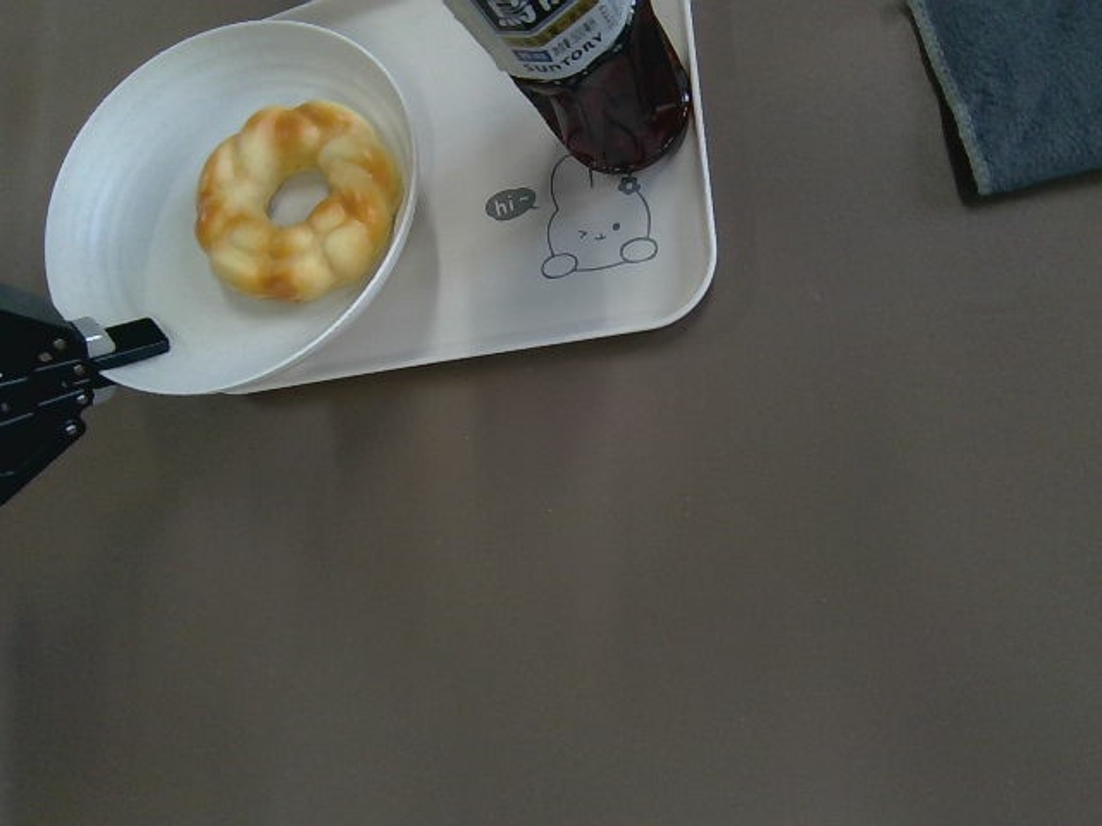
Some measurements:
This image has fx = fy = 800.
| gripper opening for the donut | 10 centimeters |
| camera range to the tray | 41 centimeters |
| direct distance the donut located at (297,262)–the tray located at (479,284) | 9 centimeters |
